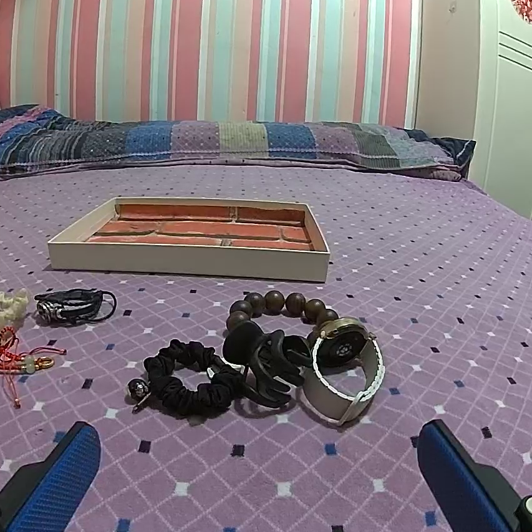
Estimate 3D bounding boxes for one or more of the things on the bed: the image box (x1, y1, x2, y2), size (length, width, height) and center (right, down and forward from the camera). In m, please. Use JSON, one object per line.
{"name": "white wristwatch", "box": [302, 318, 385, 425], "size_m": [0.080, 0.054, 0.025], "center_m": [0.055, 0.067, 0.245]}

